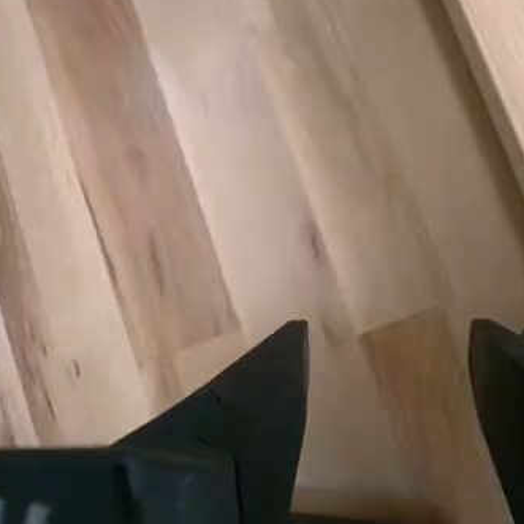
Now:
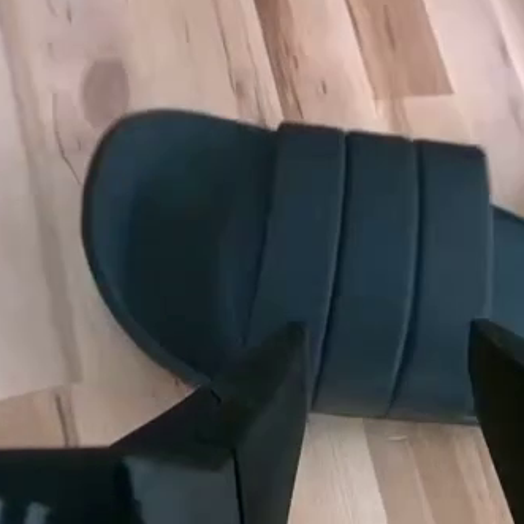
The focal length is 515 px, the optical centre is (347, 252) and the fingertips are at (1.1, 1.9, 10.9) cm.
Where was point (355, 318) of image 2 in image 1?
out of view
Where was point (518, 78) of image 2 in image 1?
[335, 278]
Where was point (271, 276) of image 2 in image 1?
out of view
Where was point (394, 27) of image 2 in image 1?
[163, 258]
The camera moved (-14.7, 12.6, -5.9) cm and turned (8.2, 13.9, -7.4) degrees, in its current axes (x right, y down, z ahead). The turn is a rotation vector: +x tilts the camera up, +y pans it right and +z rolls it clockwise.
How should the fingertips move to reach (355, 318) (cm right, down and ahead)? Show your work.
Match in image 1: out of view, so can't triangulate
Estimated depth ~ 14.3 cm
Right of the camera = (x - centre x) * depth / focal length = (355 - 347) * 14.3 / 515 = 0.2 cm
Down from the camera = (y - centre y) * depth / focal length = (318 - 252) * 14.3 / 515 = 1.8 cm
Offset = (right, down, depth) - fingertips = (0.2, 1.8, 14.3) - (1.1, 1.9, 10.9) = (-0.9, -0.1, 3.4) cm
If I closed now, would that point be between the fingertips? no
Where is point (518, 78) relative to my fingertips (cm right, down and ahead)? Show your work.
Match in image 1: (335, 278)
Lens distortion: small
With the camera's turn undone = (335, 278) rotated by (-8.2, -13.9, 7.4) degrees = (197, 345)
Shift in x = 197 - 518 = -321 px
Pixels from centre = 197 - 347 = -150 px
Depth = (focal length * move right - pixels from centre * move ahead) / shift = (515 * (-14.7) - (-150) * (-5.9)) / (-321) = (-7570.5 - 885) / (-321) = -8455.5 / (-321) = 26.3 cm
Right of the camera = (x - centre x) * depth / focal length = (518 - 347) * 26.3 / 515 = 8.7 cm
Down from the camera = (y - centre y) * depth / focal length = (78 - 252) * 26.3 / 515 = -8.9 cm
Offset = (right, down, depth) - fingertips = (8.7, -8.9, 26.3) - (1.1, 1.9, 10.9) = (7.6, -10.8, 15.4) cm
If I closed now, would that point be between the fingertips? no
